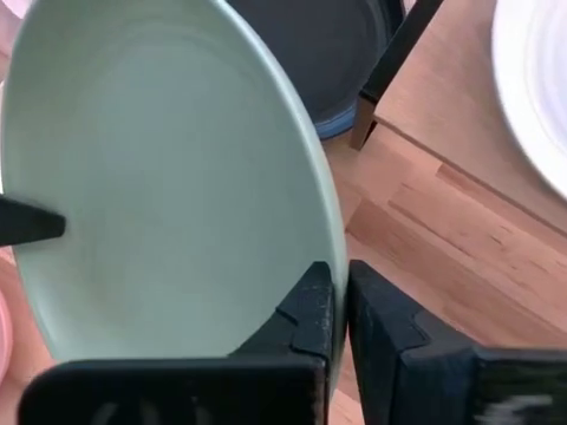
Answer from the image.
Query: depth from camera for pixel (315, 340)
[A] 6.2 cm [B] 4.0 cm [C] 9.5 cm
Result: A
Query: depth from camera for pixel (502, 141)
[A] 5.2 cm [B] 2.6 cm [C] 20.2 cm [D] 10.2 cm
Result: C
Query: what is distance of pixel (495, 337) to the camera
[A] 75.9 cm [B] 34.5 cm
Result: B
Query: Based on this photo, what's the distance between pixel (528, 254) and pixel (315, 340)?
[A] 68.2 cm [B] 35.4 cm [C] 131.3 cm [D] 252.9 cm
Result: B
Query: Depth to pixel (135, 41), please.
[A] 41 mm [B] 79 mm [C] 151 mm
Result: C
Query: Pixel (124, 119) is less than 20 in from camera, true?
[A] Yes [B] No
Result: A
